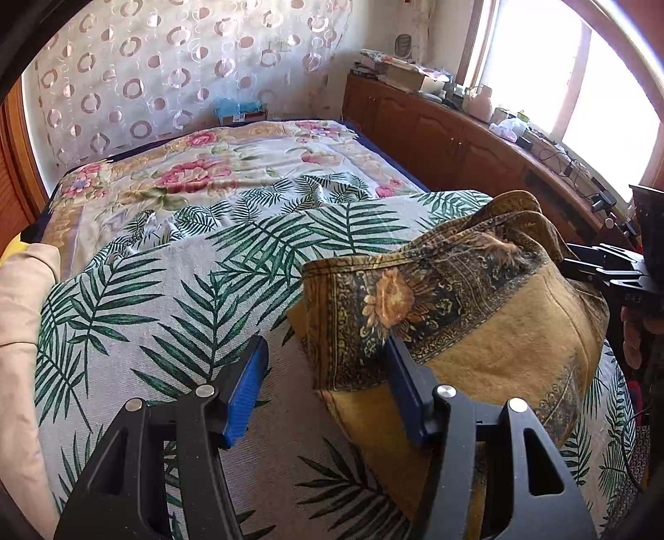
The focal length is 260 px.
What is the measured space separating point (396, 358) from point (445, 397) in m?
0.029

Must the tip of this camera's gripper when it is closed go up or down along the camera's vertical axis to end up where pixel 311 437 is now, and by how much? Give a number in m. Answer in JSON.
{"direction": "down", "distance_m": 0.039}

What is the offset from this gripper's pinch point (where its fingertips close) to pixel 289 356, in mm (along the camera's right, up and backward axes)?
(-19, -5, -1)

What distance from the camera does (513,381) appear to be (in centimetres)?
10.8

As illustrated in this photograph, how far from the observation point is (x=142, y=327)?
0.408 feet

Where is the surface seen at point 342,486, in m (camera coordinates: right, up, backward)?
(0.008, -0.095, -0.091)

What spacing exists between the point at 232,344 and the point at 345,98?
82.54 inches

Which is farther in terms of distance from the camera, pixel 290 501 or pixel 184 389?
pixel 184 389

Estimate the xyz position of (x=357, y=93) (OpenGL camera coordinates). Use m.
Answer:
(0.230, 1.360, -1.500)

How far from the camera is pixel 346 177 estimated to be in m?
0.768

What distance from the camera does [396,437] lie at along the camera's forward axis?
9.9cm

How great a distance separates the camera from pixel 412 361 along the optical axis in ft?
0.302

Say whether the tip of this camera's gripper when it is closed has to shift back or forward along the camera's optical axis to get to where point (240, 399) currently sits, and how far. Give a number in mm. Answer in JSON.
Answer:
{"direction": "back", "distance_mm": 51}

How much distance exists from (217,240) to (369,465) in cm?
17.3

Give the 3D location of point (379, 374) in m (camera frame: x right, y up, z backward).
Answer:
(0.026, -0.045, -0.116)

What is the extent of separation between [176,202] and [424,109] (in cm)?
132.9

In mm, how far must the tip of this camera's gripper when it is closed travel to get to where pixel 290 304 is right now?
36

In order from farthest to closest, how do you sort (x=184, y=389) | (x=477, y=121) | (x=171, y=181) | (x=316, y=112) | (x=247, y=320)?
1. (x=316, y=112)
2. (x=477, y=121)
3. (x=171, y=181)
4. (x=247, y=320)
5. (x=184, y=389)

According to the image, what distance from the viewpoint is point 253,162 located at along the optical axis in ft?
2.565

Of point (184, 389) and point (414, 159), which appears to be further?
point (414, 159)

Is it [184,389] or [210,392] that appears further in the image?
[184,389]

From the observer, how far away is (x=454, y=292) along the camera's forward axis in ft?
0.454

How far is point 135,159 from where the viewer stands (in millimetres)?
731

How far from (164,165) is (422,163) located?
1297mm

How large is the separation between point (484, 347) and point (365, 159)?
3.064 ft

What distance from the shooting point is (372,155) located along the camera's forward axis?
946 millimetres

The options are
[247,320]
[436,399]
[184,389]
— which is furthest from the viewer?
[247,320]
